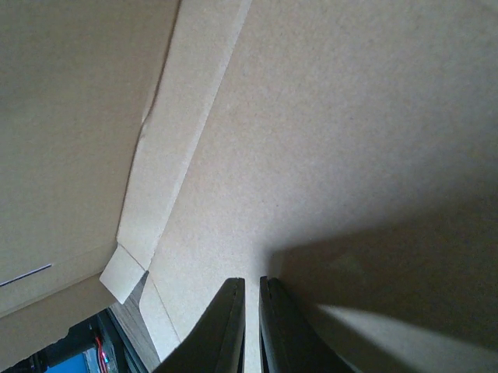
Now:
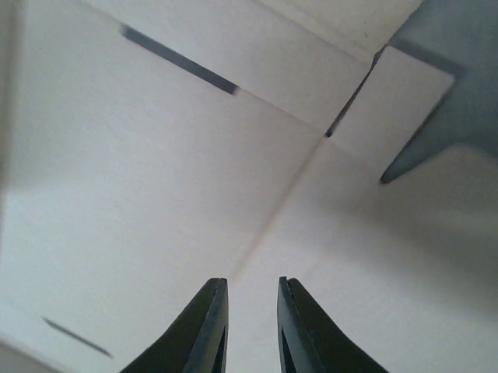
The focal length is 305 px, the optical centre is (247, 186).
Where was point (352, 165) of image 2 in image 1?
out of view
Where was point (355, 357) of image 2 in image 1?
on the gripper
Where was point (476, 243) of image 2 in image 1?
out of view
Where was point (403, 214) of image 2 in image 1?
out of view
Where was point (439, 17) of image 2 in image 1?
out of view
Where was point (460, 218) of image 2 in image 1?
out of view
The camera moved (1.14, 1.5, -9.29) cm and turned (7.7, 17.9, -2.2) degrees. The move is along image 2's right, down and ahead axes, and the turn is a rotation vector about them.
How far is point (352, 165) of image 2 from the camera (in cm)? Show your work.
In image 1: out of view, so can't triangulate
Depth ≈ 12.9 cm
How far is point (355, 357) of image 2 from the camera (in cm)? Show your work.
In image 1: it moves with the camera, so can't triangulate
Depth ≈ 5.3 cm
